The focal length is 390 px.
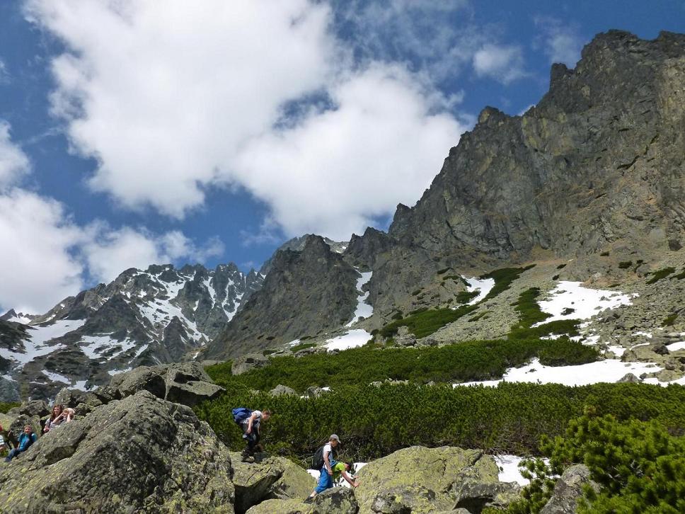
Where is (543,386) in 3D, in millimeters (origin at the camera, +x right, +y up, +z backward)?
(9210, -5929, -17969)

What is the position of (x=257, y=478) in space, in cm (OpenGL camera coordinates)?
(-199, -520, -920)

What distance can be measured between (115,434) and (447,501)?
7.12 m

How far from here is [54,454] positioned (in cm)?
895

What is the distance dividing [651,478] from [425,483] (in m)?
5.61

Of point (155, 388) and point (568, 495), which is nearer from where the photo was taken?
point (568, 495)

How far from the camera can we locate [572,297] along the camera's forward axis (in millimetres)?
59688

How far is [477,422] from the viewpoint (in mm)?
14117

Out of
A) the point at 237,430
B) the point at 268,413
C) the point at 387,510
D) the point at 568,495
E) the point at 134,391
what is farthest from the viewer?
the point at 134,391

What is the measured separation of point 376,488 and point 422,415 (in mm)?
5479

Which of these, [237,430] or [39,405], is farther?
[39,405]

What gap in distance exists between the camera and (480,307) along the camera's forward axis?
71.1 m

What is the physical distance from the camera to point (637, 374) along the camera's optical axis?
21312 mm

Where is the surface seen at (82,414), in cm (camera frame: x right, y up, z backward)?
(-1254, -759, -1888)

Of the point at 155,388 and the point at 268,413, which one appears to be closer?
the point at 268,413

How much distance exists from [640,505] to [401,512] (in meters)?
4.83

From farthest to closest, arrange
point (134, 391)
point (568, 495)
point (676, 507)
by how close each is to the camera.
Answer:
1. point (134, 391)
2. point (568, 495)
3. point (676, 507)

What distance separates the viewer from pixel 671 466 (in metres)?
4.59

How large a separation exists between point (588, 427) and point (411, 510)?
4.03 m

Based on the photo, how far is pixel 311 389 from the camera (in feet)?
79.3

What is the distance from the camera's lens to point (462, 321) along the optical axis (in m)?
62.9

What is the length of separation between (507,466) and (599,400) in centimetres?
516

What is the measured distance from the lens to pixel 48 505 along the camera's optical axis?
6.75 meters
